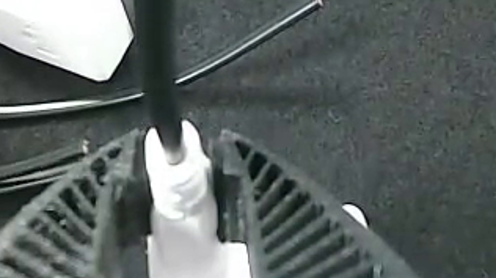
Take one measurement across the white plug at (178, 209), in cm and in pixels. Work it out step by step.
Real size ≈ 1.1 cm
Endpoints: (151, 214), (215, 204)
Size in the image = √((215 - 151)² + (214 - 204)²) = 65 px
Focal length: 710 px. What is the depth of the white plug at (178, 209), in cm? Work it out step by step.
Distance from the camera = focal length × real size / size in the image = 710 × 1.1 / 65 = 12.0 cm
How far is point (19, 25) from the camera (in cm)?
21.0
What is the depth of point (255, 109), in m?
0.21
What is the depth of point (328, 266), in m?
0.09
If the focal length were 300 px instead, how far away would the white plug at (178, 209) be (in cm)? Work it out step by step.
Distance from the camera = focal length × real size / size in the image = 300 × 1.1 / 65 = 5.1 cm
